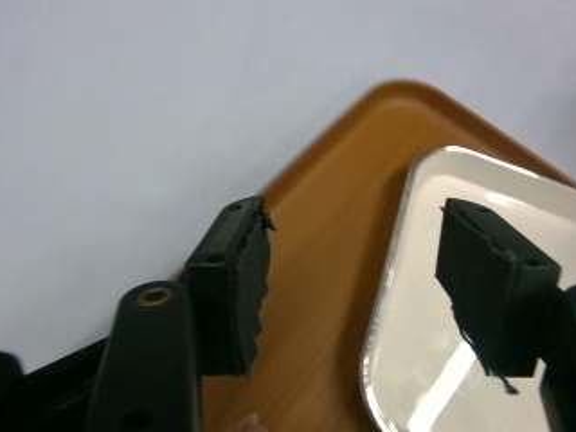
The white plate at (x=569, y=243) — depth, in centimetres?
21 cm

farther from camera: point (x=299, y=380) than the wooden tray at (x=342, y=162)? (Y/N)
N

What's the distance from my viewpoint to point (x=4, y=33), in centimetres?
24 cm

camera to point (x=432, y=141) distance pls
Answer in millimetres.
234 mm

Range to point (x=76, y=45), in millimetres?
244 mm

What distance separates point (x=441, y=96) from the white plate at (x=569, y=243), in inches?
5 in

